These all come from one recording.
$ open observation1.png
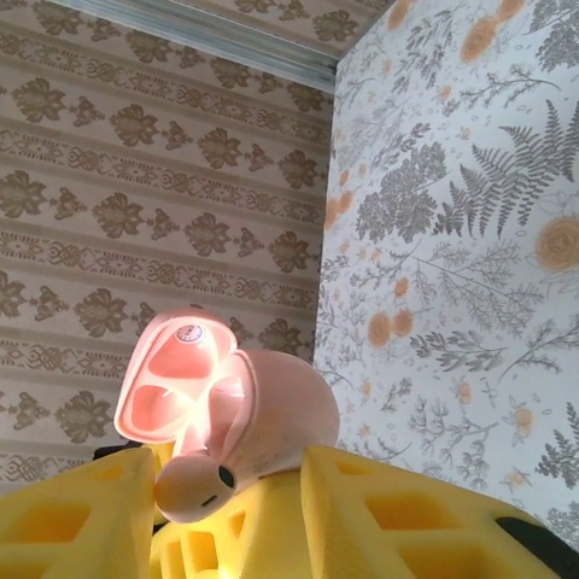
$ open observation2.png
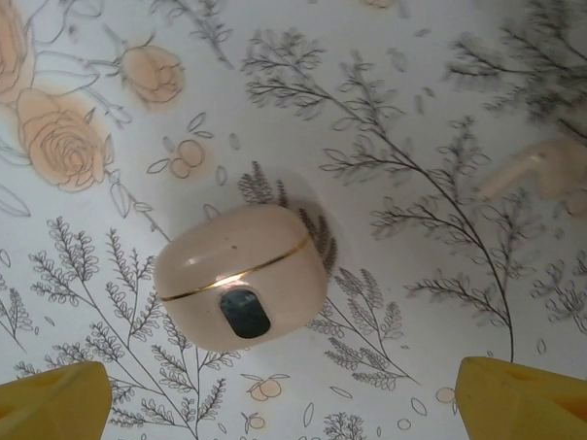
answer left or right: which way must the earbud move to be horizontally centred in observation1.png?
Right.

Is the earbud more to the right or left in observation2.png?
Right.

